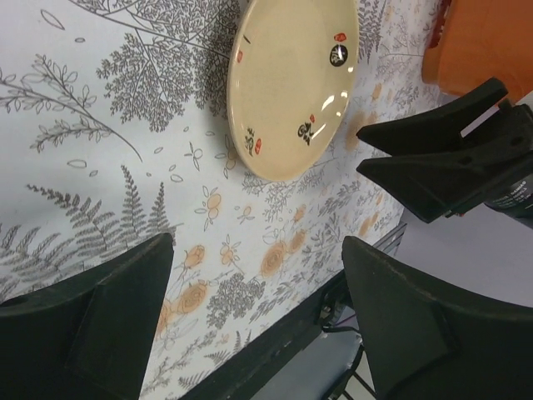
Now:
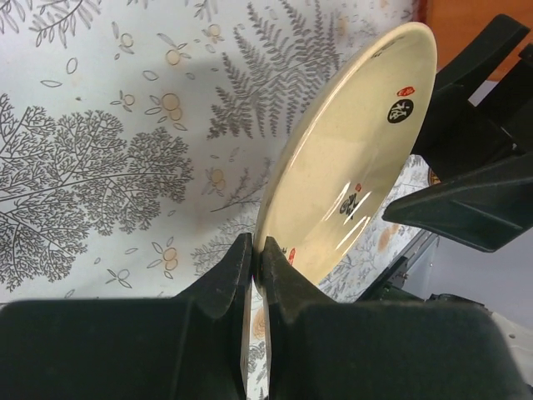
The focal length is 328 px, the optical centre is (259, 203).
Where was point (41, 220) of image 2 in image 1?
[163, 66]
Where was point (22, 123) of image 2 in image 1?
out of view
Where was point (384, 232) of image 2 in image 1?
[365, 220]
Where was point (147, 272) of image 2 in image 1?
[214, 162]
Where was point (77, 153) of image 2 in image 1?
[206, 19]
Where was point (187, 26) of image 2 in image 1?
out of view
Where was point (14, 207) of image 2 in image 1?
[151, 42]
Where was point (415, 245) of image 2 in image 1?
[381, 246]
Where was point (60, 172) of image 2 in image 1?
[190, 29]
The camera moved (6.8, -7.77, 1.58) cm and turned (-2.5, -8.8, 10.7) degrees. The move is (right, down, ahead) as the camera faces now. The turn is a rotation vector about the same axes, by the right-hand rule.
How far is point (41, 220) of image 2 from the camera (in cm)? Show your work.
Match in image 1: (163, 66)
Lens distortion: small
With the camera's turn undone = (163, 66) rotated by (2.5, 8.8, -10.7) degrees = (190, 70)
Parallax in y = 70 − 220 = -150 px
Pixels from centre = 70 − 203 = -133 px
Depth = (focal length × move down − pixels from centre × move ahead) / parallax = (328 × (-7.77) − (-133) × 1.58) / (-150) = (-2548.56 − (-210.14)) / (-150) = -2338.42 / (-150) = 15.6 cm
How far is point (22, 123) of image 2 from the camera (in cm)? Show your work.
Match in image 1: out of view, so can't triangulate
Depth ≈ 14.0 cm
